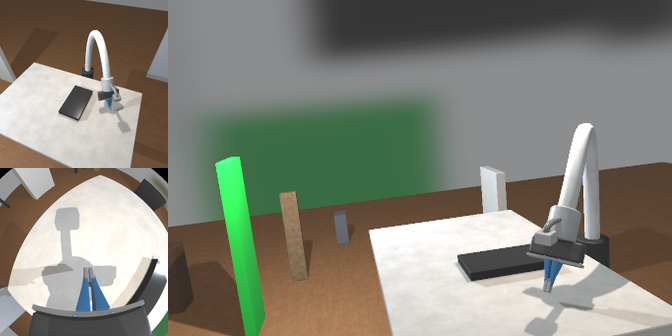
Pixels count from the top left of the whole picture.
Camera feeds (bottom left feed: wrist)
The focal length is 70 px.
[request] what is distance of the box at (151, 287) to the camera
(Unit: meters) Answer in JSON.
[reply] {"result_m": 0.109}
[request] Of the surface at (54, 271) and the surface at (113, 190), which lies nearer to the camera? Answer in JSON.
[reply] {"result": "surface at (54, 271)"}
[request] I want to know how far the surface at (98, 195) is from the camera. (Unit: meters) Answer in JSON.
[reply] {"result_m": 0.155}
